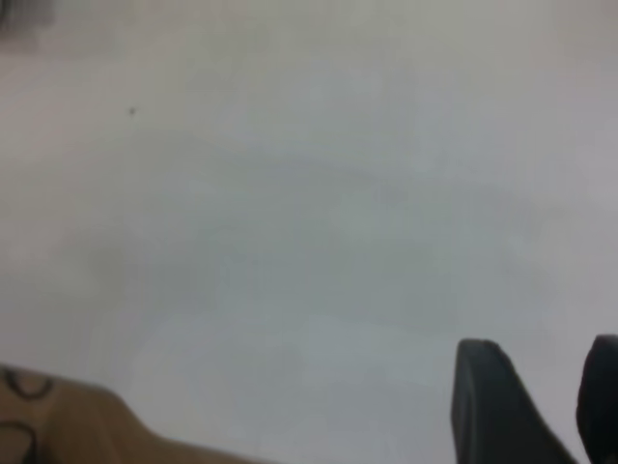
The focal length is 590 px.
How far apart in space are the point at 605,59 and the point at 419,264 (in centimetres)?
28.6

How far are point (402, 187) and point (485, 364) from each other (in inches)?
15.72

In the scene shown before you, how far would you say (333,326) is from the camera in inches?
17.57

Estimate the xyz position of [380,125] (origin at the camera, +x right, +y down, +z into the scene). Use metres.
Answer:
(0.070, -0.101, 0.532)

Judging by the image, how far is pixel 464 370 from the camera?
11.6 cm

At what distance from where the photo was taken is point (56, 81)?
1.854ft

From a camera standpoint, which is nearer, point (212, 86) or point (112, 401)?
point (112, 401)

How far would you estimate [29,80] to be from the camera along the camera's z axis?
1.859ft

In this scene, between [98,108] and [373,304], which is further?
[98,108]

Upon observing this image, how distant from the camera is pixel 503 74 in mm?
555

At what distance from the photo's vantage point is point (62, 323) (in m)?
0.453

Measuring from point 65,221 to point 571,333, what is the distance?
410 mm

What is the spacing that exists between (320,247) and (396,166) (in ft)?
0.338

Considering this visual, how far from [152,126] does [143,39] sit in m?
0.109

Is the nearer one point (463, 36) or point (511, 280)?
point (511, 280)

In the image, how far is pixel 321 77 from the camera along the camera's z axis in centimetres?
56.0

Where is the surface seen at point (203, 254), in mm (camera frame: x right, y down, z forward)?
(-82, 14, 478)

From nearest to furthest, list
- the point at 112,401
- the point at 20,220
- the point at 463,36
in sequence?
the point at 112,401
the point at 20,220
the point at 463,36

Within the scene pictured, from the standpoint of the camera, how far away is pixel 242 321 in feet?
1.476

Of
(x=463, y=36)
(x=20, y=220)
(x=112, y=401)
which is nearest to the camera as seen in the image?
(x=112, y=401)

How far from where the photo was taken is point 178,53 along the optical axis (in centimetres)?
57.7

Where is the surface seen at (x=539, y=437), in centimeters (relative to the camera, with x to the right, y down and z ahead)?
(3.5, 3.0, 8.9)

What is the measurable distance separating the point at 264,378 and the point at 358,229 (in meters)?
0.143
